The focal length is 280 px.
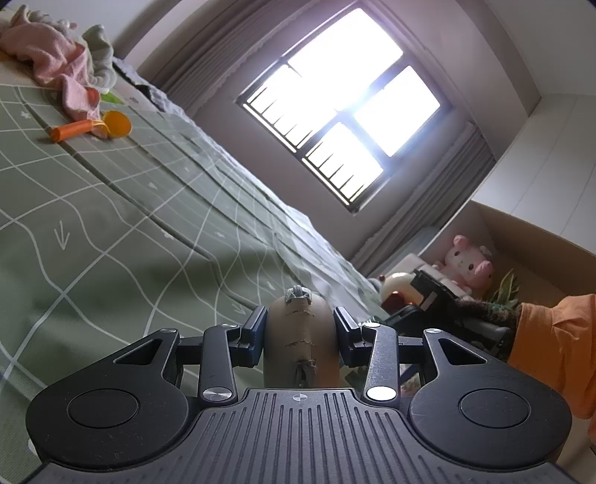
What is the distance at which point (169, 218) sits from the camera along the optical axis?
0.252 metres

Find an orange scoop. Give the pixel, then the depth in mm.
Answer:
[74,130], 190 mm

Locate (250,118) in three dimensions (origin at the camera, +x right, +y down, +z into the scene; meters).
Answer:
(-0.382, -1.007, 2.010)

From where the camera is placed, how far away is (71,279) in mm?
108

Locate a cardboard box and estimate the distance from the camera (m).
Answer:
(529, 242), 1.217 m

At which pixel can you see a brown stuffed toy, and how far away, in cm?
(300, 343), 10.5 cm

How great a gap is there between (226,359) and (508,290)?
1.571 meters

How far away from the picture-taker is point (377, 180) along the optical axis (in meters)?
2.410

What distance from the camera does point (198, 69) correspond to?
1.678m

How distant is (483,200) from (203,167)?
168.3cm

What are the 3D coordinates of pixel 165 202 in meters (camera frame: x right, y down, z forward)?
(-0.145, -0.048, 0.277)

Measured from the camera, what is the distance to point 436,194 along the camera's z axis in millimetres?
2313

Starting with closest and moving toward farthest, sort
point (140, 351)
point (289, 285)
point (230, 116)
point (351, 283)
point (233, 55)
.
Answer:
point (140, 351) → point (289, 285) → point (351, 283) → point (233, 55) → point (230, 116)

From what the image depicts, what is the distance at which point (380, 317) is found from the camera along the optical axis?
89.4cm

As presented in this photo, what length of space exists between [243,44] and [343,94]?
0.949 meters

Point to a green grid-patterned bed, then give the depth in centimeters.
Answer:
[112, 231], 16.2 centimeters

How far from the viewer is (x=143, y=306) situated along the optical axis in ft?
0.494

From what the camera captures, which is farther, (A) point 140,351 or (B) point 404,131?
(B) point 404,131

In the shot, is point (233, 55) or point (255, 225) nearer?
point (255, 225)

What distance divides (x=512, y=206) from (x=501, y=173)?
1.101 feet

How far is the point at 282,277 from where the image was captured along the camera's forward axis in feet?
1.388
